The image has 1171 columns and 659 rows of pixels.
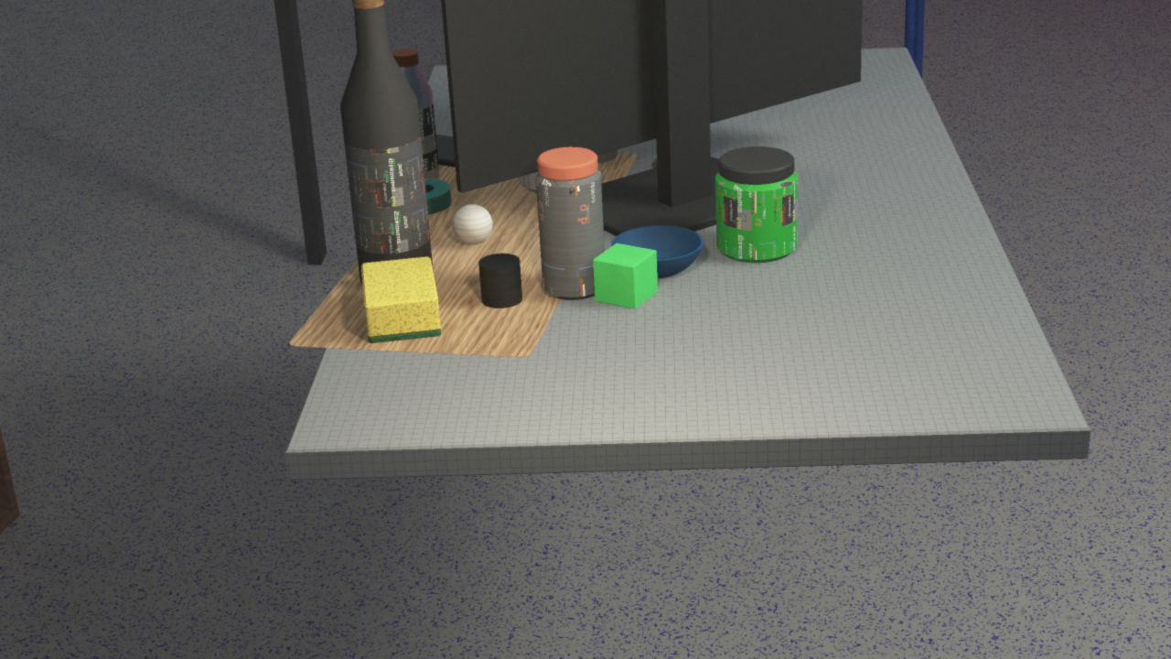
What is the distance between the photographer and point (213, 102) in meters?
4.92

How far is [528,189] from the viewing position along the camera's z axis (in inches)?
78.42

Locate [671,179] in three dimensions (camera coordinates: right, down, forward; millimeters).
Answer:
(93, -162, 1888)

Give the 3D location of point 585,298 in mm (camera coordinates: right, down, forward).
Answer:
(0, -30, 1717)

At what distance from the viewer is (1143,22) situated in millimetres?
5190

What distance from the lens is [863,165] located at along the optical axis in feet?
6.63

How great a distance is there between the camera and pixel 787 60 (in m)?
1.96

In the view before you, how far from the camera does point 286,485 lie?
2.93 meters

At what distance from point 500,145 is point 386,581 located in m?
1.07

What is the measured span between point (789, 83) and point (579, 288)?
1.423ft

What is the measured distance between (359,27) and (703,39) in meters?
0.39

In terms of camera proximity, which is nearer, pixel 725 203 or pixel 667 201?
pixel 725 203

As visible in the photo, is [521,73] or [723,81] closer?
[521,73]

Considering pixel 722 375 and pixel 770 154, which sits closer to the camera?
pixel 722 375

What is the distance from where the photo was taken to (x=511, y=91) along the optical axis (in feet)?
5.79

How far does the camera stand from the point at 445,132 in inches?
86.84

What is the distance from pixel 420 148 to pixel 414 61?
290 mm
